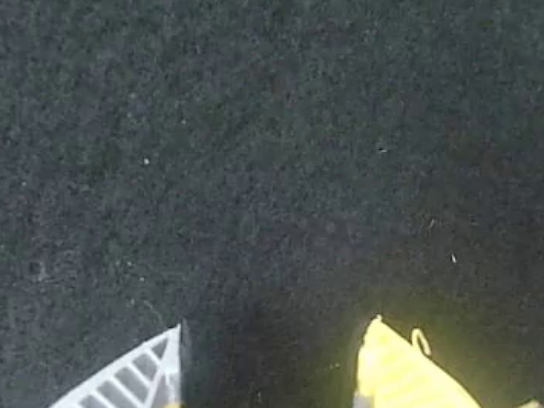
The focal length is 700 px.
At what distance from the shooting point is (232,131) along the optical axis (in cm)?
14.3

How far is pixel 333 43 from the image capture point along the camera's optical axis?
0.148m

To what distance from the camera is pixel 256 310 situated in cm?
14.2

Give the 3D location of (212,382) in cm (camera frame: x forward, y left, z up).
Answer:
(13.9, 1.2, -3.6)

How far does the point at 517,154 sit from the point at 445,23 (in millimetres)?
32

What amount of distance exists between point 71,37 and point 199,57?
0.025 metres

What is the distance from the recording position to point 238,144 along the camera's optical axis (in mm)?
143

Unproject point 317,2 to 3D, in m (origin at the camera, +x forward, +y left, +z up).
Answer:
(0.148, -0.009, 0.041)

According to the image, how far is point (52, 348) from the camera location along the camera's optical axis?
0.438 feet

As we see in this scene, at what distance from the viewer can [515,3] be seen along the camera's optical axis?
157 millimetres

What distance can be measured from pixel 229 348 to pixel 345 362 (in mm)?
25

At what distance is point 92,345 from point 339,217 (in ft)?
0.185

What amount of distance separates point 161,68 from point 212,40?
1.2 cm

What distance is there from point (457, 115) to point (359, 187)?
2.7cm

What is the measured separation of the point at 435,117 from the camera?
5.97 inches

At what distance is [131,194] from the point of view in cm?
13.8

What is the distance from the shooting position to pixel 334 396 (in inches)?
5.65

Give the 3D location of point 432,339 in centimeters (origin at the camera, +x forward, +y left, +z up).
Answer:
(14.8, -3.4, -2.9)
